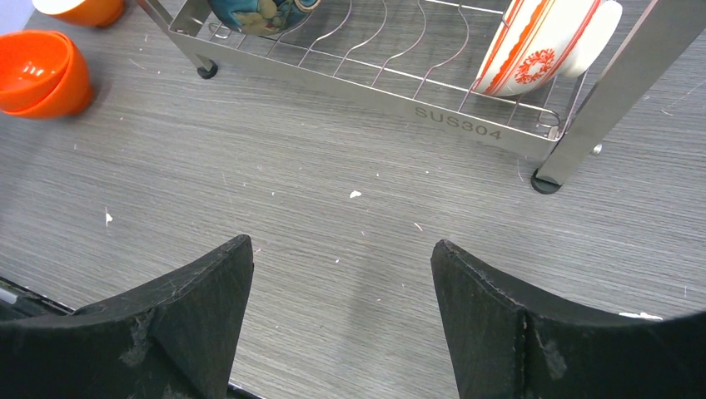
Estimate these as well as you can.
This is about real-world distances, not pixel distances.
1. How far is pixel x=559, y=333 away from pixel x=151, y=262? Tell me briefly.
Approximately 38.5 cm.
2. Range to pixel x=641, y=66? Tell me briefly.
15.8 cm, roughly.
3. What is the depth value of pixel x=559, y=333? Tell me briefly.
Roughly 6.1 cm.
